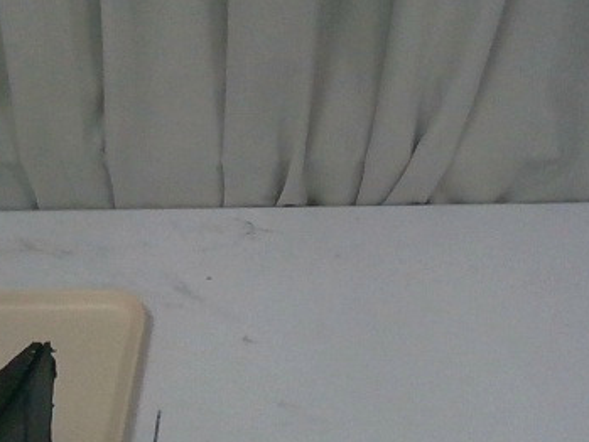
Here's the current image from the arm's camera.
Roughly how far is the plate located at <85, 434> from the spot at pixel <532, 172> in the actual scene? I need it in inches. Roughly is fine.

18 inches

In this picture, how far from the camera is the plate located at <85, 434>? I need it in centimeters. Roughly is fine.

41 centimeters

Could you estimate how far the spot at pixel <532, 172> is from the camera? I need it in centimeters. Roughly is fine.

63 centimeters

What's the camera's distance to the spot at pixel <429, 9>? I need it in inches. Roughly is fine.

20 inches

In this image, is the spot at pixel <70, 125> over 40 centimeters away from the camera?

Yes

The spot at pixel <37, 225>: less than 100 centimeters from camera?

Yes

